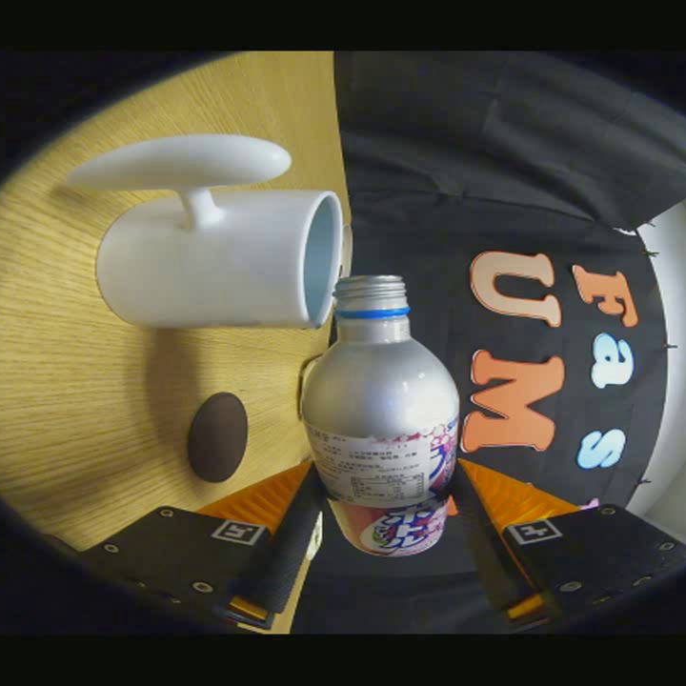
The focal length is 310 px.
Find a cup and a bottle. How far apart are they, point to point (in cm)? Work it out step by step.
Cup: pixel (218, 272), depth ≈ 8.8 cm
Bottle: pixel (381, 418), depth ≈ 9.9 cm
Offset across the image ≈ 7.6 cm
Depth offset = 9.9 - 8.8 = 1.1 cm
Distance = √(offset across the image² + depth offset²) = √(7.6² + 1.1²) = 7.7 cm
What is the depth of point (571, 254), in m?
0.812
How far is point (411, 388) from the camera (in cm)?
10.3
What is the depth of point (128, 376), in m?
0.104
